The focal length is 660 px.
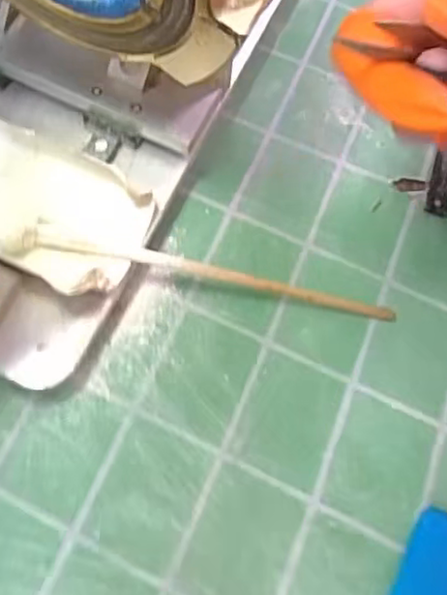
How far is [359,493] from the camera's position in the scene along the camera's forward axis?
27.9 cm

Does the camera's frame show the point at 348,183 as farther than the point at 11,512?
Yes

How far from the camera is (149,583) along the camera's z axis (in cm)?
26.7

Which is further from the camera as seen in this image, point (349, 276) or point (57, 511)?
point (349, 276)

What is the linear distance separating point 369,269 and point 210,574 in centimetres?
13.5

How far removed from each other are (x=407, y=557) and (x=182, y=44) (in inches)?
7.83

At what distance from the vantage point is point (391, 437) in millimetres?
286

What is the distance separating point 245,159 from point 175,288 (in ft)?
0.24

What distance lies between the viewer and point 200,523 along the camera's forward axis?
274 millimetres

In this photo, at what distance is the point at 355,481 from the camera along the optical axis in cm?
28.0

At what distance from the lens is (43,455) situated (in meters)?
0.28

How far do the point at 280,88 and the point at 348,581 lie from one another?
0.21 m

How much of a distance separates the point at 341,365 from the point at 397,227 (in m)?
0.07

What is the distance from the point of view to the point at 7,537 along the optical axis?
0.27 meters

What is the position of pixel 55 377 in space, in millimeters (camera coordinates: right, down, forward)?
(-64, 28, 265)

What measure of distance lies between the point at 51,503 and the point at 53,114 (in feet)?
0.52

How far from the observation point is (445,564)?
0.866ft

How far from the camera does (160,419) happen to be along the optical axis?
28.1 cm

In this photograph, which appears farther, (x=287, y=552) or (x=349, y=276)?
(x=349, y=276)

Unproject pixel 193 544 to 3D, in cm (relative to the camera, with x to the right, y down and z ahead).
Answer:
(-1.1, 8.6, 27.2)

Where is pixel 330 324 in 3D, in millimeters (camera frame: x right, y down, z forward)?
(46, 9, 296)
